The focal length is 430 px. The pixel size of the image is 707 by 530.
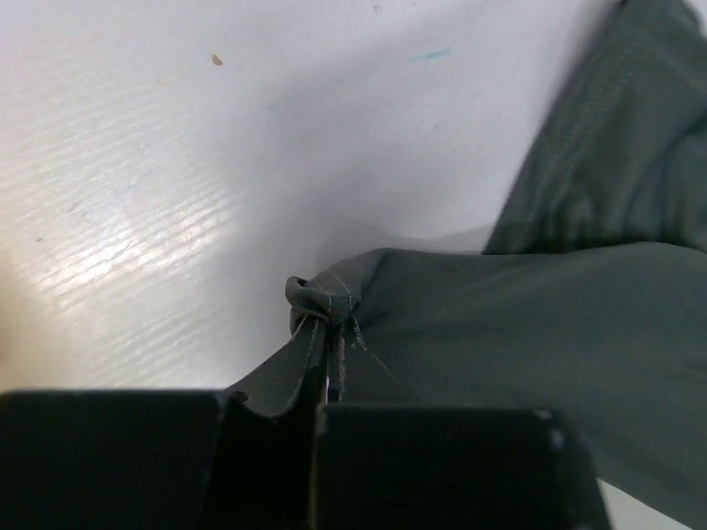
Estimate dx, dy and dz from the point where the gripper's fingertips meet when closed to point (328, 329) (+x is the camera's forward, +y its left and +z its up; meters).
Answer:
(-0.029, 0.001, 0.001)

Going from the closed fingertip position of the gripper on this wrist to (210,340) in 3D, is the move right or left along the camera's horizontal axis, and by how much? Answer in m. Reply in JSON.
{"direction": "left", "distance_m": 0.052}

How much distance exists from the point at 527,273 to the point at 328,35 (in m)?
0.129

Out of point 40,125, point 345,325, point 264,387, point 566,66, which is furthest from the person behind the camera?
point 566,66

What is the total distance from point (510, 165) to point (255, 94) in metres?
0.114

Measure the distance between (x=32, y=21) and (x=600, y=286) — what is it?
0.811ft

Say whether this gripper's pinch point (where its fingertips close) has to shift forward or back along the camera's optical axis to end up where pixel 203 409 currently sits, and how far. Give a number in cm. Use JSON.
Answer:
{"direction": "back", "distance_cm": 11.6}

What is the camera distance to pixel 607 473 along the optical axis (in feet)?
0.680

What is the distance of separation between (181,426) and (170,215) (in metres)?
0.149

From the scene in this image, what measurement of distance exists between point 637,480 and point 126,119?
27.9cm

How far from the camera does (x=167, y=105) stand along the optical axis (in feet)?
0.524

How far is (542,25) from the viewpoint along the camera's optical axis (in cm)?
18.7

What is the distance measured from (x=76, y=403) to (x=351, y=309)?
0.125m

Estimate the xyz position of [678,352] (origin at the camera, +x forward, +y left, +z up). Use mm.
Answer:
(204, -156, -41)

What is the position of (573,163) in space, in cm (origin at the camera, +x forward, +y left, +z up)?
(19.3, -10.0, 4.7)

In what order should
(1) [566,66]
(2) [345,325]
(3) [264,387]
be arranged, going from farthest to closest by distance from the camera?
(1) [566,66], (2) [345,325], (3) [264,387]

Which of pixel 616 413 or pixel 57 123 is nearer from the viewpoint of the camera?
pixel 57 123

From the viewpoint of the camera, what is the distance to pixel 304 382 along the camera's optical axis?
0.274 feet

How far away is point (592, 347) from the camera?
0.198m

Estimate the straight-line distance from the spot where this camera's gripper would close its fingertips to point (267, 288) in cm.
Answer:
4.3

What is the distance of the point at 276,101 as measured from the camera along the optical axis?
168 millimetres

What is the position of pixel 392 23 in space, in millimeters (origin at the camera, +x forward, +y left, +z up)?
(173, -16, 98)

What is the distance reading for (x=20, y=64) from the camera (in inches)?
5.82

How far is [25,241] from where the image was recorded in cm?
15.7

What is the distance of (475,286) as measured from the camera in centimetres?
18.4

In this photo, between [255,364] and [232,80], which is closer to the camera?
[232,80]
